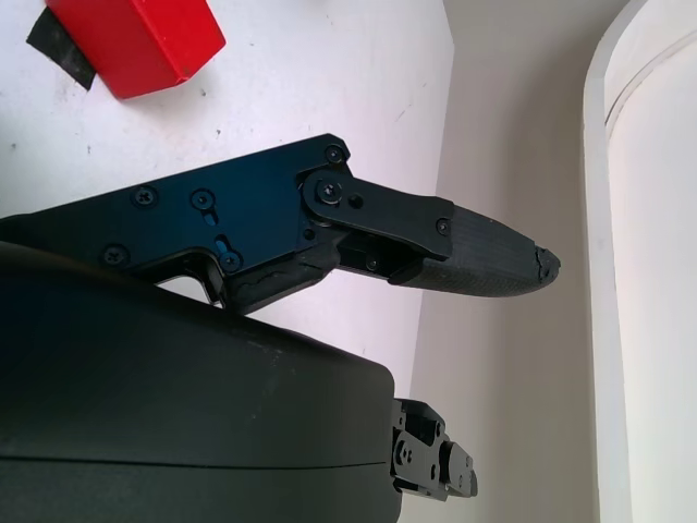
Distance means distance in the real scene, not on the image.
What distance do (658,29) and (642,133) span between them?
25.2 cm

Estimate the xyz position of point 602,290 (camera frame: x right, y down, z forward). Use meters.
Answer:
(0.398, 0.045, 0.690)

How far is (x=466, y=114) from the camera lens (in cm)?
104.6

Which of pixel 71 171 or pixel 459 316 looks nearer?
pixel 71 171

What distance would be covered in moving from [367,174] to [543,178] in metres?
0.569

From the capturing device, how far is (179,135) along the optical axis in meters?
0.262

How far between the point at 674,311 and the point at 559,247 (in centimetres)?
22.7

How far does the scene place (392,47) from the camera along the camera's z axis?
0.618 metres

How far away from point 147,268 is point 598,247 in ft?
2.595

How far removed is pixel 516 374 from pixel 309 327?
1.583ft

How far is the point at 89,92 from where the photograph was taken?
211mm

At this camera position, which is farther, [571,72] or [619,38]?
[571,72]

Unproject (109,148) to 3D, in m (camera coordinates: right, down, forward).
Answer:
(-0.129, -0.059, 0.221)

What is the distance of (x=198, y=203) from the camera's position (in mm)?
81

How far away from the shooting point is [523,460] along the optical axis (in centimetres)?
68.7

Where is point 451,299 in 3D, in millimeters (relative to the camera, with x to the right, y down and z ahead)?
(180, 70, 821)

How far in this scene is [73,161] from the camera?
204 mm

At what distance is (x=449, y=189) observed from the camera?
3.247 feet

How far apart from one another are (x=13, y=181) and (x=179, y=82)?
0.084 meters

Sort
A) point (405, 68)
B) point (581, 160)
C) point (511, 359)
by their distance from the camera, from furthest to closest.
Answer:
point (581, 160) > point (511, 359) > point (405, 68)

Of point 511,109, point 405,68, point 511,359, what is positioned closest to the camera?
point 405,68

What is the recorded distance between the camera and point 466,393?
2.455 feet
